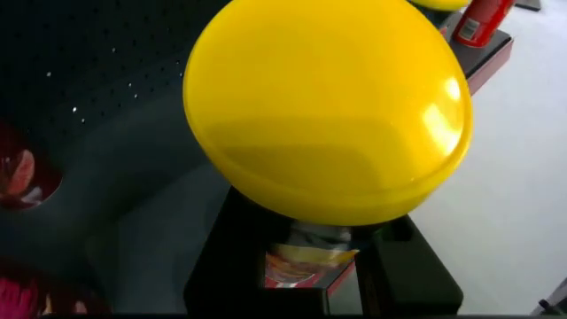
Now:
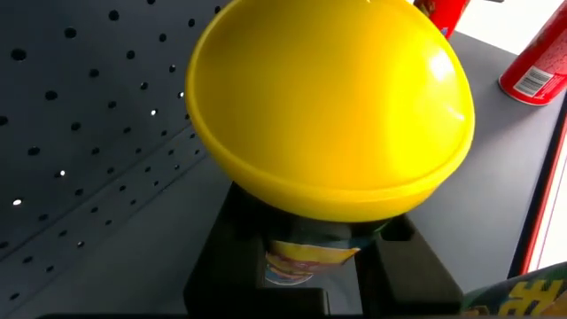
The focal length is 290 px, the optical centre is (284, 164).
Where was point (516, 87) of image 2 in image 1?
[460, 34]
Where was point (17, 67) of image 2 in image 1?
out of view
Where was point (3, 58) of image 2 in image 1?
out of view
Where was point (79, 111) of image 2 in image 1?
out of view
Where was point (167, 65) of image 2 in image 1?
out of view
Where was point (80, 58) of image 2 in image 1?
out of view
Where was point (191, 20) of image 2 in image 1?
out of view
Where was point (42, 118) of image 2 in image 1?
out of view
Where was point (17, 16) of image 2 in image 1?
out of view
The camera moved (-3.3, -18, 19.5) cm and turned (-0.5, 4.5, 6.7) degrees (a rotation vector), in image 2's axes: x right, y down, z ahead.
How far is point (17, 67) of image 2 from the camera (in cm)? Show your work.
In image 1: out of view, so can't triangulate
Depth by eye ≈ 15.1 cm
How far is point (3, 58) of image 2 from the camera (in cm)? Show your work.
In image 1: out of view, so can't triangulate
Depth by eye ≈ 14.5 cm
